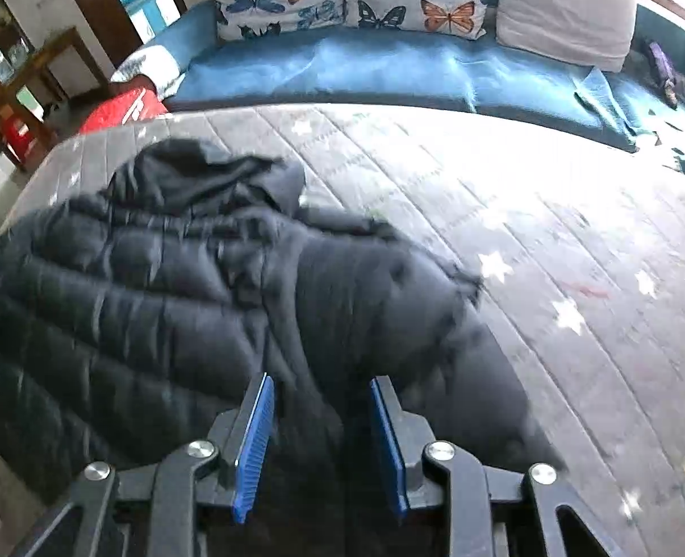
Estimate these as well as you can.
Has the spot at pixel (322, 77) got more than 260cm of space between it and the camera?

No.

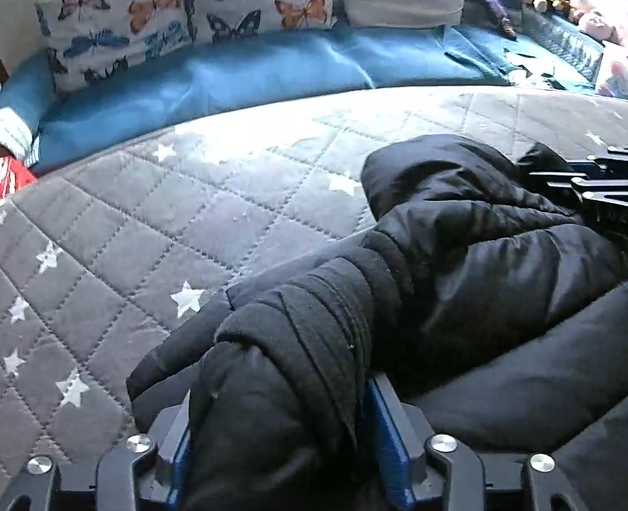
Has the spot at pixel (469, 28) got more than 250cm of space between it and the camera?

No.

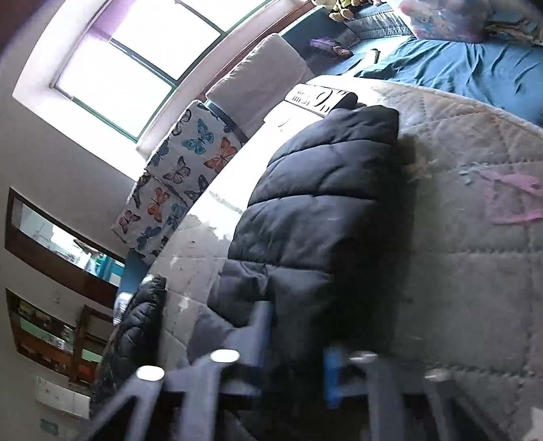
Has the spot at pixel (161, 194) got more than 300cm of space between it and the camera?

No.

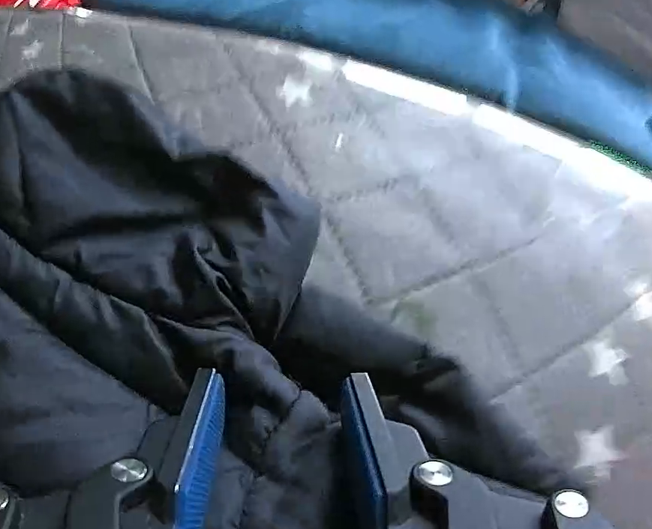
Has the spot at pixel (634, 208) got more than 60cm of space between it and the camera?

No.

